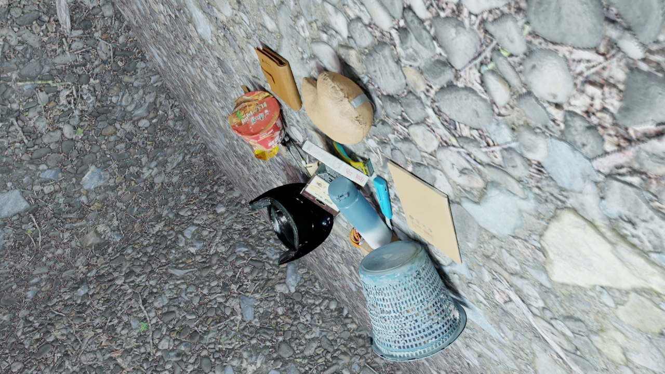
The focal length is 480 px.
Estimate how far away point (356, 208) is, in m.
1.060
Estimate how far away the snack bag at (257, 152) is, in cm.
140.0
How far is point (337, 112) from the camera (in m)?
0.811
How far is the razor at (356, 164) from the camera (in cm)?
101.4
